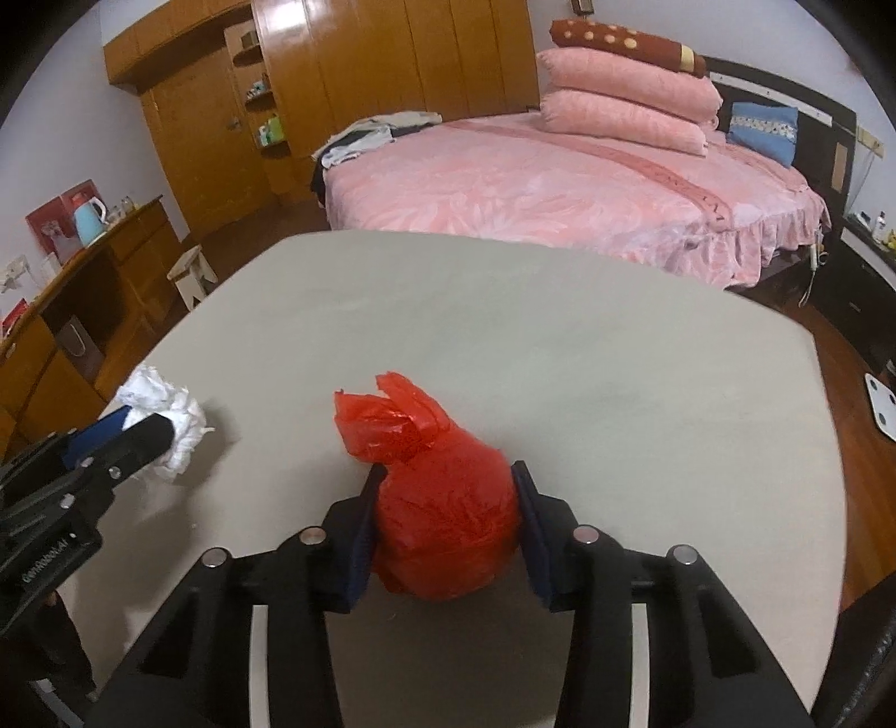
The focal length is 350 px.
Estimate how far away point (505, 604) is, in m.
0.103
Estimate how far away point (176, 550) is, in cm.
12.5
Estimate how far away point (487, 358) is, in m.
0.185
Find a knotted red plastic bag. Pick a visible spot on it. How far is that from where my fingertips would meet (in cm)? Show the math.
Where the fingertips would meet: pixel (451, 477), depth: about 12.9 cm
Knotted red plastic bag: pixel (446, 504), depth: about 9.1 cm
Ahead = object depth - fingertip depth = 9.1 - 12.9 = -3.8 cm
Right of the fingertips: about -0.2 cm
Down from the fingertips: about -0.3 cm
Straight-line distance = sqrt(ahead^2 + right^2 + down^2) = sqrt((-3.8)^2 + (-0.2)^2 + (-0.3)^2) = 3.8 cm
